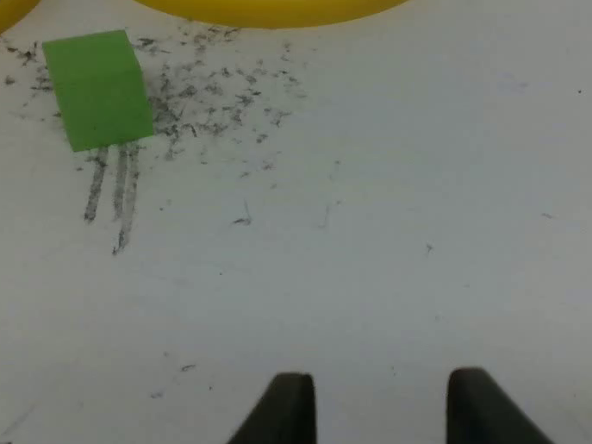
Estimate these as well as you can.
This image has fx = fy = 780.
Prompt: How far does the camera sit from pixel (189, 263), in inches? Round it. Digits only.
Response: 11

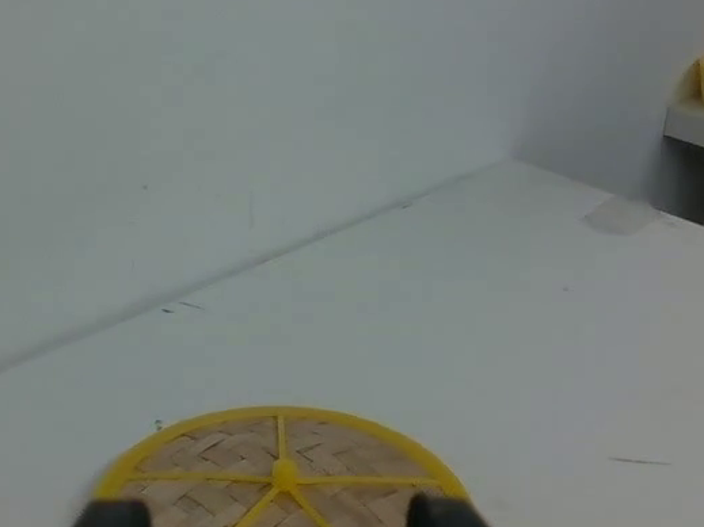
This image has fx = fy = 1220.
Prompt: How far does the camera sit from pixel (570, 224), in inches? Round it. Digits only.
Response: 43

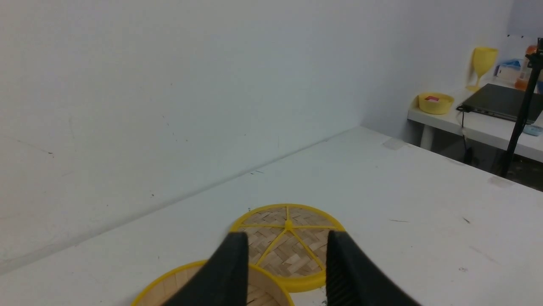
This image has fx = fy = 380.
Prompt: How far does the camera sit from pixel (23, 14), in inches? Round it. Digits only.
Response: 21

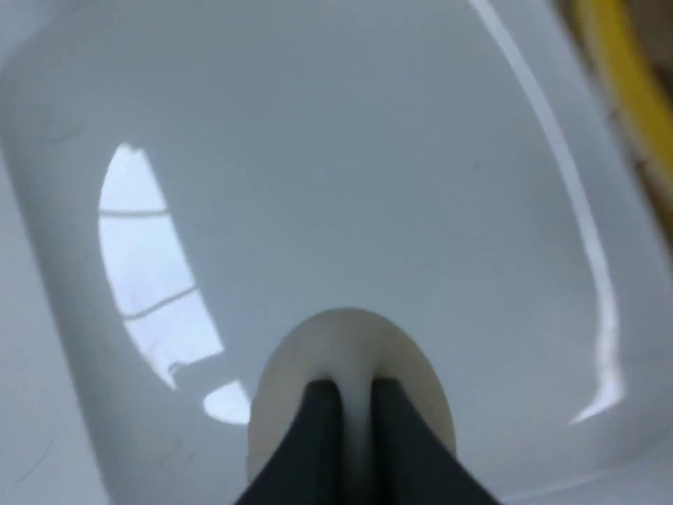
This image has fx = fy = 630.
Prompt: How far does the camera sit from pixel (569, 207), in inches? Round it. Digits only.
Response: 9

